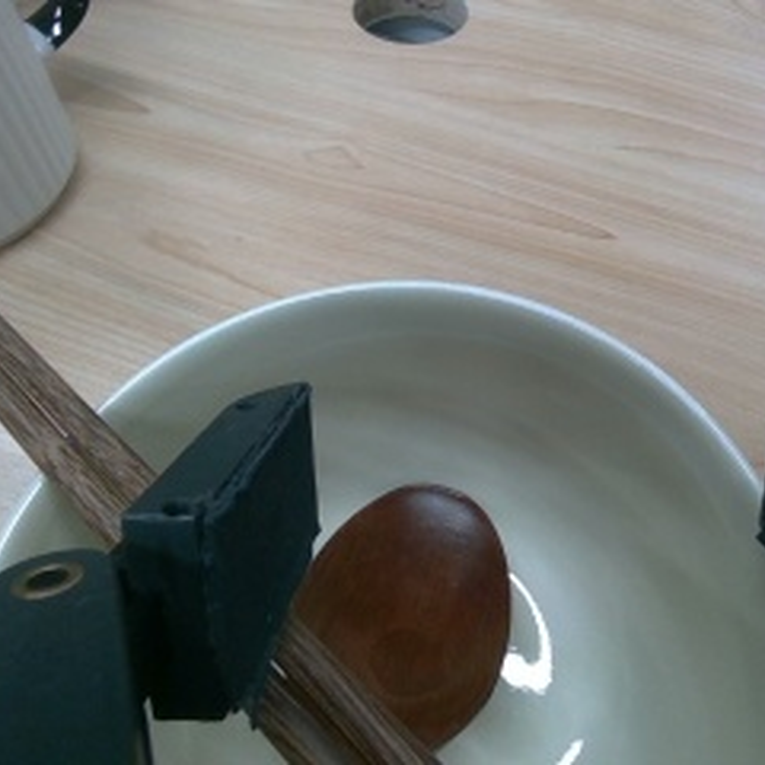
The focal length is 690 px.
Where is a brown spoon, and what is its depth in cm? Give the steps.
Position in the image: (403, 594)
Edges: (347, 522), (498, 673)
Size in the image = √((498 − 347)² + (673 − 522)²) = 214 px
Real size ≈ 4.4 cm
Distance = focal length × real size ÷ size in the image = 690 × 4.4 ÷ 214 = 14.2 cm
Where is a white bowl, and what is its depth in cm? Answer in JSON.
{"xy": [479, 396], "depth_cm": 14.6}
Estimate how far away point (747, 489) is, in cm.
11.3
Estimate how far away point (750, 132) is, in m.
0.271
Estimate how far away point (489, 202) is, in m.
0.241
